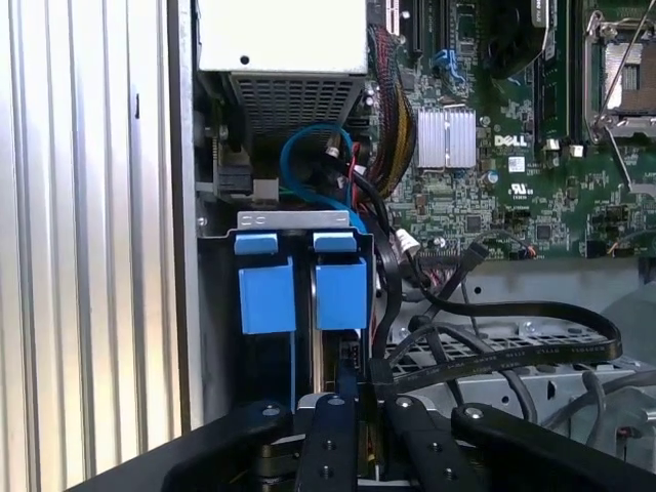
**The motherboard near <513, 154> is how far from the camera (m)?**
0.310

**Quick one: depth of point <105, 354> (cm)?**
30.0

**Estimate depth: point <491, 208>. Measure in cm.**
31.0

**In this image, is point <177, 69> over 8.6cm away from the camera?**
Yes.

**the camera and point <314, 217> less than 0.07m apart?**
No.

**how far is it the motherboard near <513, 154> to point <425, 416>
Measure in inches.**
10.3

